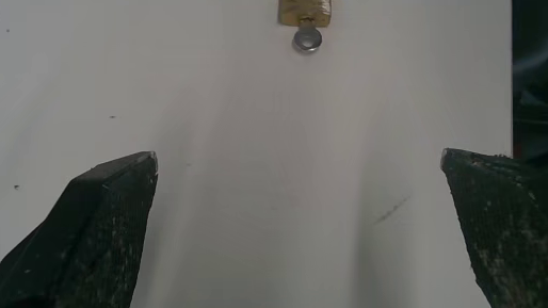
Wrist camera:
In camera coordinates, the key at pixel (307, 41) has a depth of 7 in.
